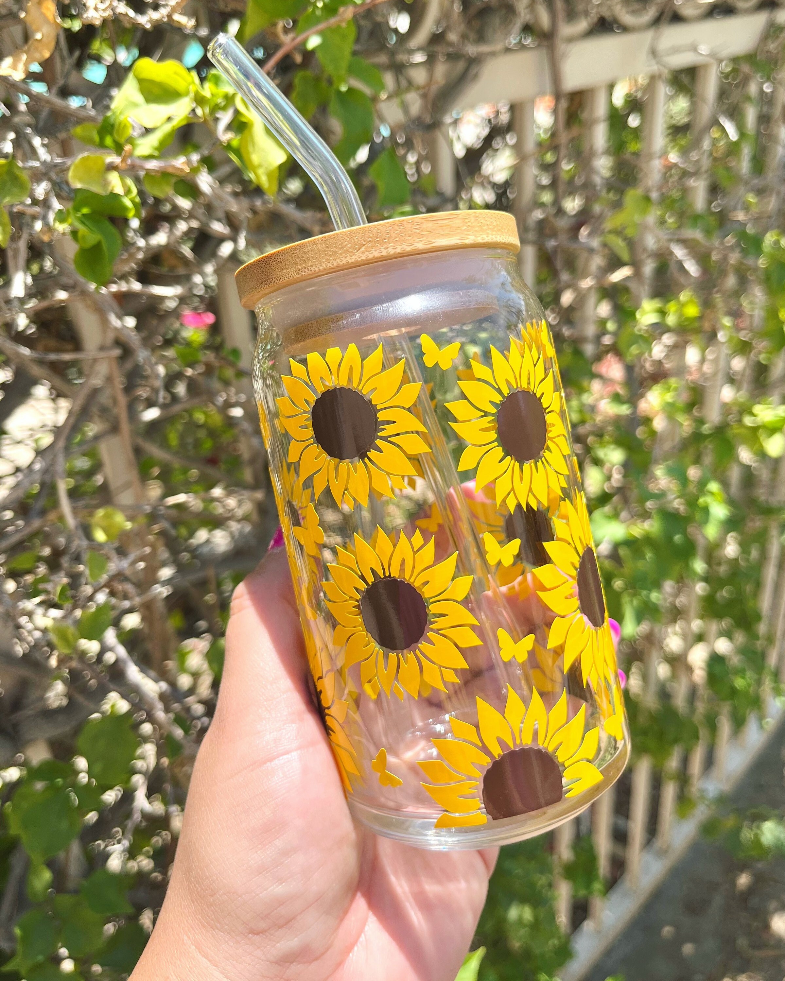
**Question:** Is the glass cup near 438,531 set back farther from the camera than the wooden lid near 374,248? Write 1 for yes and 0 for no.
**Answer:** 1

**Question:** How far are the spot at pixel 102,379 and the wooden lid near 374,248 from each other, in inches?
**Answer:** ~5.5 inches

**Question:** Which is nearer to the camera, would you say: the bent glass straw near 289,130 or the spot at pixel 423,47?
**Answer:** the bent glass straw near 289,130

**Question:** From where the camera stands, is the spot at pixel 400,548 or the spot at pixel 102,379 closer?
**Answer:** the spot at pixel 400,548

